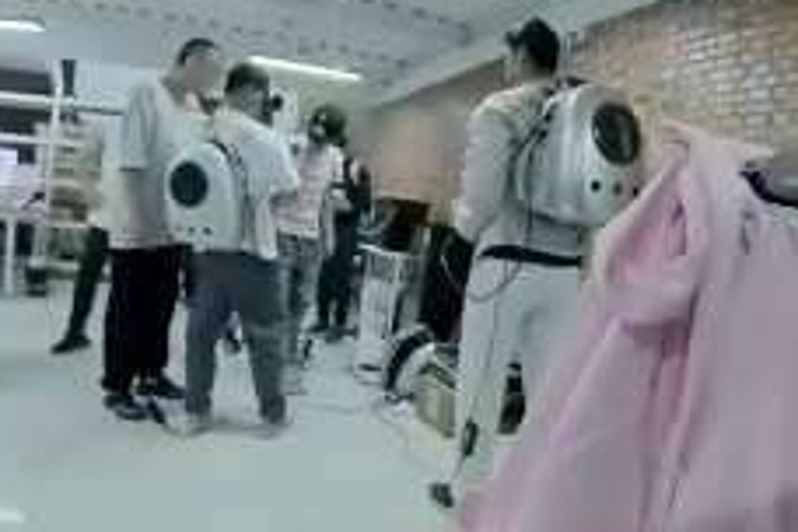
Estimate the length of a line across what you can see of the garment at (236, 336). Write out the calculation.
Actual size ≈ 44.7 cm
Edge pixels: (187, 336), (285, 336)
Apparent size = 285 - 187 = 98 px
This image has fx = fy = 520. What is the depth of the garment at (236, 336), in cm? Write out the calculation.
Depth = focal length · actual size / apparent size = 520 · 44.7 / 98 = 237.2 cm
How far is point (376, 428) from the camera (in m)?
2.618
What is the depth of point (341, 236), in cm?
407.2
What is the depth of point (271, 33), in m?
5.256
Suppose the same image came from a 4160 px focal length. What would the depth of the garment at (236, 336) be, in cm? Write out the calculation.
Depth = focal length · actual size / apparent size = 4160 · 44.7 / 98 = 1897.5 cm
